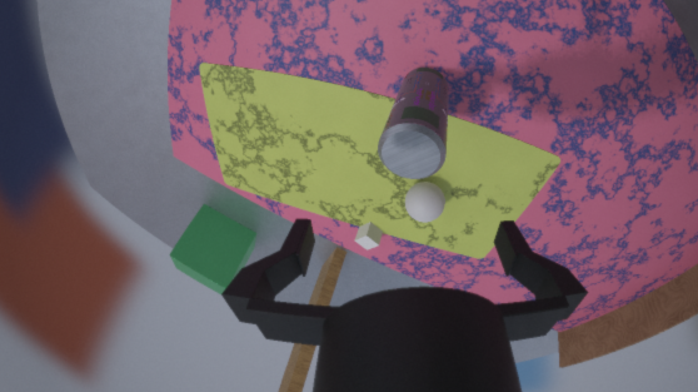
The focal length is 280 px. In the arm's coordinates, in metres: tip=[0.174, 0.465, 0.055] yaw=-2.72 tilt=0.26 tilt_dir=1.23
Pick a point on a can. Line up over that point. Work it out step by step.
Can: at (417, 125)
Where the gripper would land: (423, 140)
Offset right in the picture ≈ -0.006 m
Offset up in the picture ≈ 0.010 m
Picture right, in the arm's axes = (cos(yaw), sin(yaw)) = (cos(-2.72), sin(-2.72)) = (-0.912, -0.409)
Picture up, in the arm's axes = (-sin(yaw), cos(yaw)) = (0.409, -0.912)
Move = offset right × picture right + offset up × picture up = -0.006 × (-0.912, -0.409) + 0.010 × (0.409, -0.912) = (0.010, -0.007) m
Target = tip + move = (0.174, 0.465) + (0.010, -0.007) = (0.184, 0.458) m
Length of the move = √(0.010² + (-0.007)²) = 0.012 m
Lined up before moving (within 0.02 m)? 0.012 < 0.02, so yes
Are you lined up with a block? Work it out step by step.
Block: at (368, 236)
Where the gripper would land: (423, 140)
Offset right in the picture ≈ -0.079 m
Offset up in the picture ≈ -0.274 m
Picture right, in the arm's axes = (cos(yaw), sin(yaw)) = (cos(-2.72), sin(-2.72)) = (-0.912, -0.409)
Picture up, in the arm's axes = (-sin(yaw), cos(yaw)) = (0.409, -0.912)
Move = offset right × picture right + offset up × picture up = -0.079 × (-0.912, -0.409) + (-0.274) × (0.409, -0.912) = (-0.040, 0.282) m
Target = tip + move = (0.174, 0.465) + (-0.040, 0.282) = (0.134, 0.747) m
Length of the move = √((-0.040)² + 0.282²) = 0.285 m
Lined up (within 0.02 m)? 0.285 ≥ 0.02, so no
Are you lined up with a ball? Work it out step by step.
Ball: at (424, 202)
Where the gripper would land: (423, 140)
Offset right in the picture ≈ 0.007 m
Offset up in the picture ≈ -0.151 m
Picture right, in the arm's axes = (cos(yaw), sin(yaw)) = (cos(-2.72), sin(-2.72)) = (-0.912, -0.409)
Picture up, in the arm's axes = (-sin(yaw), cos(yaw)) = (0.409, -0.912)
Move = offset right × picture right + offset up × picture up = 0.007 × (-0.912, -0.409) + (-0.151) × (0.409, -0.912) = (-0.068, 0.135) m
Target = tip + move = (0.174, 0.465) + (-0.068, 0.135) = (0.106, 0.600) m
Length of the move = √((-0.068)² + 0.135²) = 0.151 m
Lined up (within 0.02 m)? 0.151 ≥ 0.02, so no
